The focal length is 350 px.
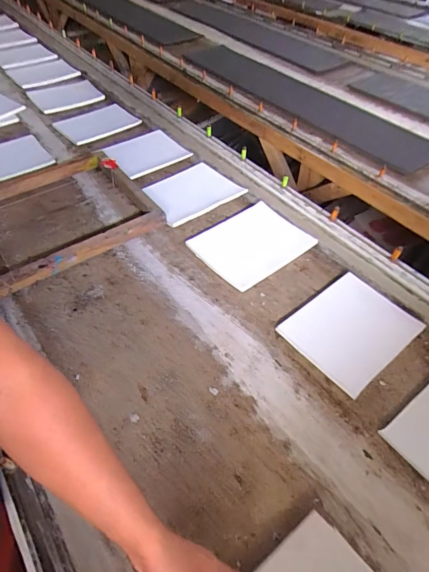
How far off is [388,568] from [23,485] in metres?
0.548

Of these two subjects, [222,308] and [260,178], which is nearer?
[222,308]

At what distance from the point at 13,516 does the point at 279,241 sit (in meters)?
0.763

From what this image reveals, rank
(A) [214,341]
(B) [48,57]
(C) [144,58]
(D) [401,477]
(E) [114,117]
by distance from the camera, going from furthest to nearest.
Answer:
1. (C) [144,58]
2. (B) [48,57]
3. (E) [114,117]
4. (A) [214,341]
5. (D) [401,477]

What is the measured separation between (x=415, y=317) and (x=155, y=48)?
5.469 ft

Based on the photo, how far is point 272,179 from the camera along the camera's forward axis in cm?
102.6

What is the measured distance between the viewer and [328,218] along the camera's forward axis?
92.6 centimetres

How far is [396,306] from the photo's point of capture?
0.769 meters

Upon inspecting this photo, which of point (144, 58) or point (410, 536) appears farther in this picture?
point (144, 58)

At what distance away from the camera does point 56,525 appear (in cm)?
51.9

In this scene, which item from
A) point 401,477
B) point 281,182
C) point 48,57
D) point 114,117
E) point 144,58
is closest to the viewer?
point 401,477

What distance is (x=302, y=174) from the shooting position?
1.366 meters

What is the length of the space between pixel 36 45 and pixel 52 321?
56.98 inches

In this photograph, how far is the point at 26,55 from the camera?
151.5 cm

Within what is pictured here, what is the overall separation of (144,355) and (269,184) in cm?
62.8

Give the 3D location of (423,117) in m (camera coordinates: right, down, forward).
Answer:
(0.848, -0.682, 1.404)

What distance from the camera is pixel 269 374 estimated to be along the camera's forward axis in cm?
68.7

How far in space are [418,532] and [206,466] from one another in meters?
0.334

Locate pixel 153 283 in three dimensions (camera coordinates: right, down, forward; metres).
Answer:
(-0.144, -0.007, 0.817)

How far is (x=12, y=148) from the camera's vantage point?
109.1 centimetres

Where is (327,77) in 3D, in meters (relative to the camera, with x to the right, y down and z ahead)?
(0.521, -0.957, 1.592)

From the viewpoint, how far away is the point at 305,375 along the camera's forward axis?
0.684m

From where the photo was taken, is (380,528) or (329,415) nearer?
(380,528)
